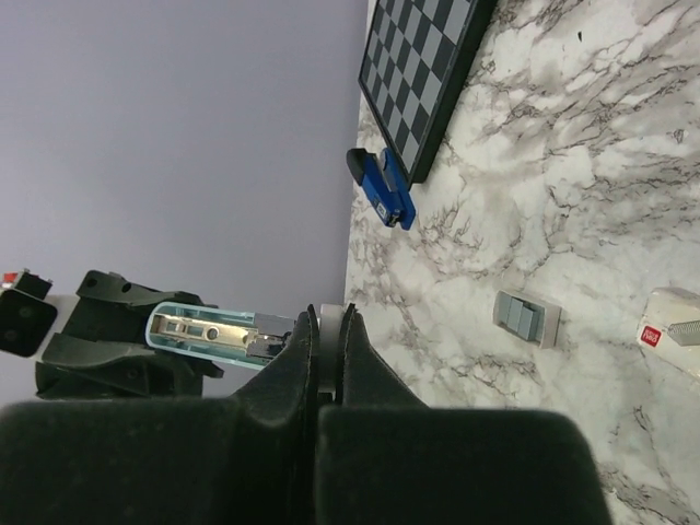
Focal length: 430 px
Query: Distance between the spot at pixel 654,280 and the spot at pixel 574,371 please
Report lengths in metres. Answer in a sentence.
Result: distance from the spot at pixel 654,280 to the spot at pixel 574,371 is roughly 0.081 m
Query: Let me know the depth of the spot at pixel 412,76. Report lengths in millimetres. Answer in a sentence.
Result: The spot at pixel 412,76 appears at a camera distance of 497 mm.
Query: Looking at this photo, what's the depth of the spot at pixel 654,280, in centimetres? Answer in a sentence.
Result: The spot at pixel 654,280 lies at roughly 22.9 cm from the camera.
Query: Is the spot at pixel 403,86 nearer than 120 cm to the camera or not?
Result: yes
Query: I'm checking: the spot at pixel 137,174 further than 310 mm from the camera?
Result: yes
